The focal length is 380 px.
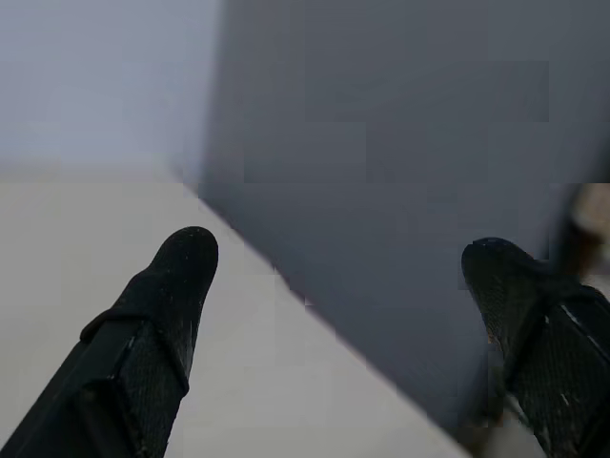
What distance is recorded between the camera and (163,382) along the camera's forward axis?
0.226 ft

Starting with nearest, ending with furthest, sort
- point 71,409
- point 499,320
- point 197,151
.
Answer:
point 71,409 → point 499,320 → point 197,151

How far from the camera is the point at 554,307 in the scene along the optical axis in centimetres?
6.6

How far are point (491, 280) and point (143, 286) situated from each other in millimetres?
77

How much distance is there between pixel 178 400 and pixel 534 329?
2.81 inches

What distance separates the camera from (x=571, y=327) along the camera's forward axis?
2.44 inches

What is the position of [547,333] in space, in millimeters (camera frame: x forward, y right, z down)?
(68, 45, 19)

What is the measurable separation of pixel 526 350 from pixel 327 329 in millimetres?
289

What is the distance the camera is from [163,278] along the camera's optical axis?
75mm

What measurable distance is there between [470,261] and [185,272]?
2.86 inches

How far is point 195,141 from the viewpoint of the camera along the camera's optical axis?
2.559ft

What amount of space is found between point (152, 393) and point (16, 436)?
0.019 meters

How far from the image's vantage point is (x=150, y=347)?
0.210 feet

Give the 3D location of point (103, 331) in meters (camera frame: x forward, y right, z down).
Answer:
(0.062, -0.033, 0.017)

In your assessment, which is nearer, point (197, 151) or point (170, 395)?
point (170, 395)

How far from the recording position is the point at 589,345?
59 mm

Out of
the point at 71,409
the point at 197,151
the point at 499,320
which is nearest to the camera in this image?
the point at 71,409

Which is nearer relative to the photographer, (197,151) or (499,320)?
(499,320)

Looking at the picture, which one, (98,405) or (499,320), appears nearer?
(98,405)

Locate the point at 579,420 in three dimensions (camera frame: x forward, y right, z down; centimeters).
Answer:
(6.1, 4.6, 3.1)

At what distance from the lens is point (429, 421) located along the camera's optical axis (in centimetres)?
27.7

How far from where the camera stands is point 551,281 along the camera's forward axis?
0.235 ft
